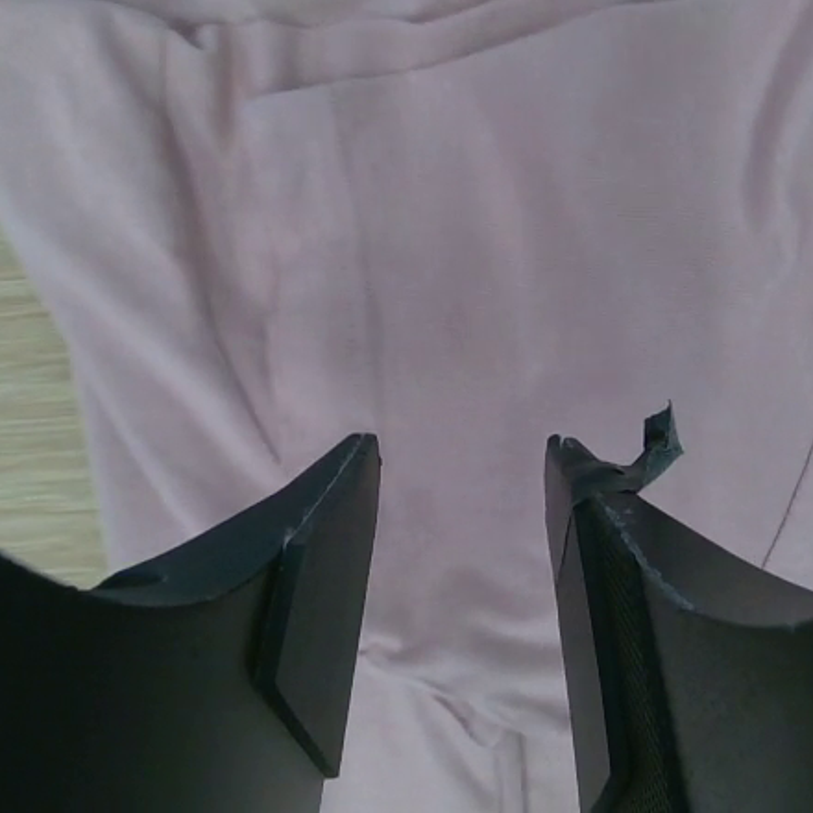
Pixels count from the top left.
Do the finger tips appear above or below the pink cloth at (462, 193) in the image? below
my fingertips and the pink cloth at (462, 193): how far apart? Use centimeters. 8.1
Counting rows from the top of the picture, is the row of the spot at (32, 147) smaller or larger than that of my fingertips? smaller
